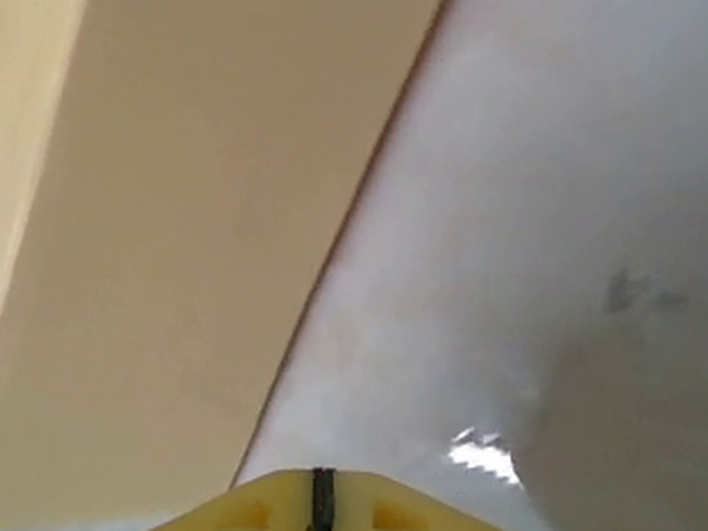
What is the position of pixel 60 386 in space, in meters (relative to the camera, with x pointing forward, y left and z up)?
(0.110, 0.036, -0.015)

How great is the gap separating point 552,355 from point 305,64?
4.2 centimetres

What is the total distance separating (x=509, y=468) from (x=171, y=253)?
0.05 metres

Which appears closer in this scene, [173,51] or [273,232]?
[173,51]

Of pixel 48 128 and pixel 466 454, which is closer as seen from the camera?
pixel 48 128

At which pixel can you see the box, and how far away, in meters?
(209, 39), 0.091 meters

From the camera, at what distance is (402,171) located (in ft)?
0.37

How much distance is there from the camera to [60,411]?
0.11 meters

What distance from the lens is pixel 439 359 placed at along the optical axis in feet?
0.36

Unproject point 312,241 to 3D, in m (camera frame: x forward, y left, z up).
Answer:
(0.117, 0.006, 0.003)

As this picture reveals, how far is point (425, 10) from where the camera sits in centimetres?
10.4

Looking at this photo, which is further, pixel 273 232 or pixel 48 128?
pixel 273 232

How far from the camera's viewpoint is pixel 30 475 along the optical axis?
0.12m

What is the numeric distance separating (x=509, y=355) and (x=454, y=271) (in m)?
0.01

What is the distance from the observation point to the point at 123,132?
93 millimetres

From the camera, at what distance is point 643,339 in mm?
93

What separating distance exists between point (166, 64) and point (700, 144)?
54 millimetres

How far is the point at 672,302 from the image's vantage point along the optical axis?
9.1 cm
